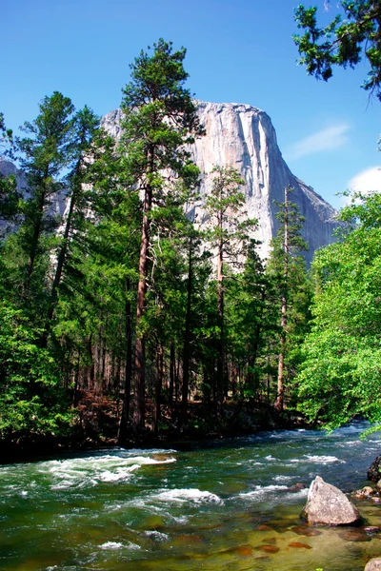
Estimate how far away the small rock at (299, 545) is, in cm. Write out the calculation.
Edges: (288, 544), (311, 547)
True size ≈ 38.7 cm
Size in pixels = √((311 - 288)² + (547 - 544)²) = 23 px
Focal length ≈ 410 px
Depth = focal length × true size / size in pixels = 410 × 38.7 / 23 = 689.9 cm
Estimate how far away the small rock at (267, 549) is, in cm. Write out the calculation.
Edges: (257, 547), (278, 550)
True size ≈ 35.6 cm
Size in pixels = √((278 - 257)² + (550 - 547)²) = 21 px
Depth = focal length × true size / size in pixels = 410 × 35.6 / 21 = 695.0 cm
